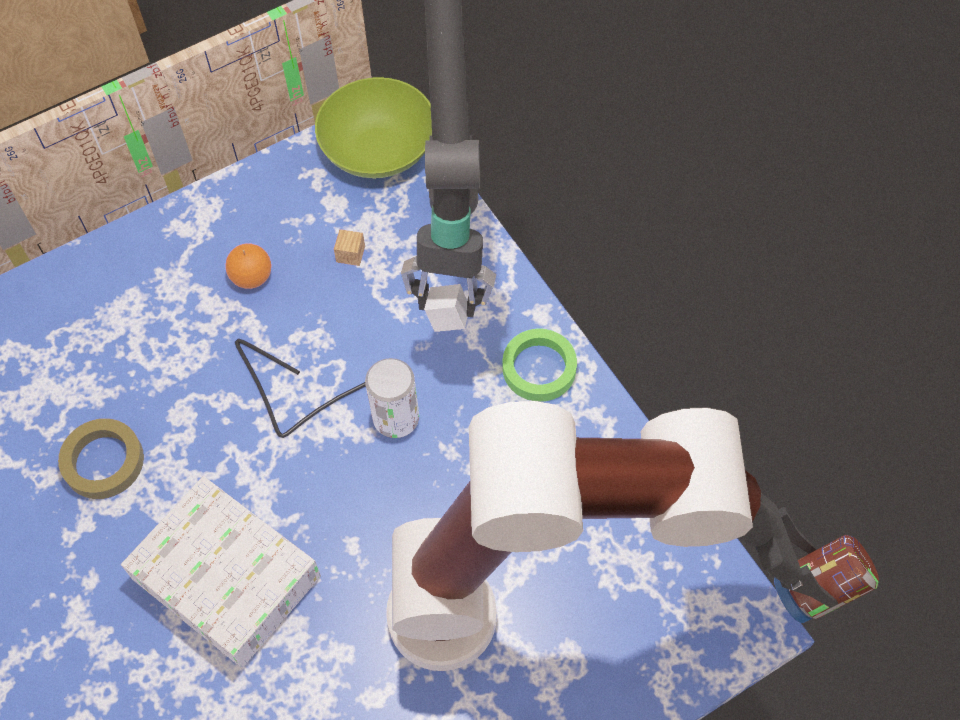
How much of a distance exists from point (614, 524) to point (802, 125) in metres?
1.697

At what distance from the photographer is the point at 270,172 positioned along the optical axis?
2028mm

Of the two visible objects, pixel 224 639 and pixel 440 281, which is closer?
pixel 224 639

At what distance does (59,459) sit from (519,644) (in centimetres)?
68.1

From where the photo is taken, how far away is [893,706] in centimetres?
245.2

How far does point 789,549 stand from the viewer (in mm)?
1487

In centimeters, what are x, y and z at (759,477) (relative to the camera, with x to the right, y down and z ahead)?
(58.4, 24.5, 268.0)

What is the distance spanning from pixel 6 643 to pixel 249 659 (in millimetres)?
321

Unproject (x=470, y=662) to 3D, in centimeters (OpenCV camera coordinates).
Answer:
(-1.2, 38.8, 164.8)

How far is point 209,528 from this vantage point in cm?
168.0

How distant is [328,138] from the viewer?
2023 mm

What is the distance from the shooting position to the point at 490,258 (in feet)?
6.383

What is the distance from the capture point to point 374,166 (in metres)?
2.026

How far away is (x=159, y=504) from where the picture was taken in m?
1.764

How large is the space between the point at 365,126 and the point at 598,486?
38.58 inches

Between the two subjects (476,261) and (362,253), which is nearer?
(476,261)

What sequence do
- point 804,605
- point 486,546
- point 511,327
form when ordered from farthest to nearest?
1. point 511,327
2. point 804,605
3. point 486,546
